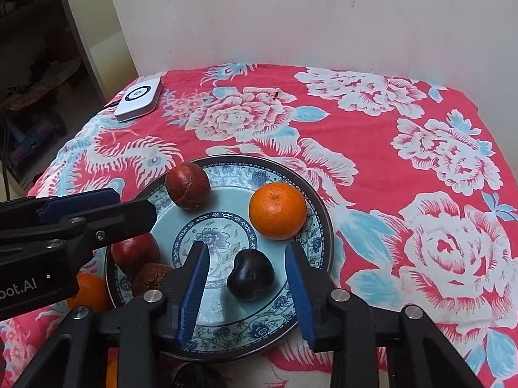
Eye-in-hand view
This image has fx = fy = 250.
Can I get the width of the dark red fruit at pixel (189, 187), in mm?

Approximately 30 mm.

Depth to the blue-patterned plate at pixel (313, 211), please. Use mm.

Approximately 155 mm.

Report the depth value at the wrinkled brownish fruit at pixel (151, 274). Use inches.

Approximately 4.7 in.

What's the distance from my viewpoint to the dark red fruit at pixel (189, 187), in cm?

Approximately 16.3 cm.

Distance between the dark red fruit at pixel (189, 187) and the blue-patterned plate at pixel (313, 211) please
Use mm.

Approximately 82 mm.

